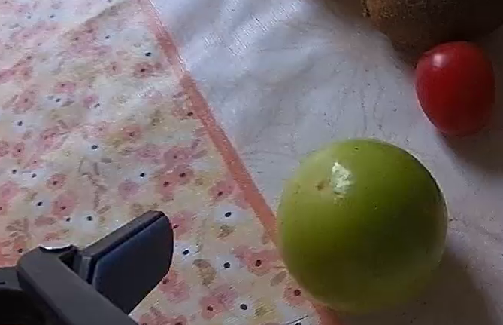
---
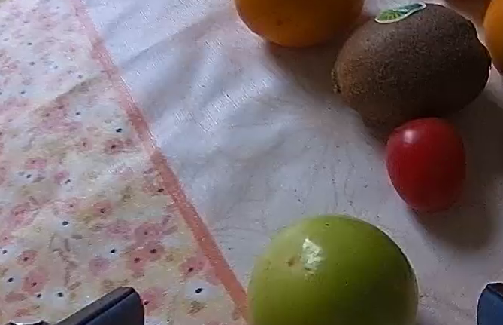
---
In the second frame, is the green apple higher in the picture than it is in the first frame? no
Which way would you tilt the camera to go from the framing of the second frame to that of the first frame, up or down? down
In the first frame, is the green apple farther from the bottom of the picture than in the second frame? yes
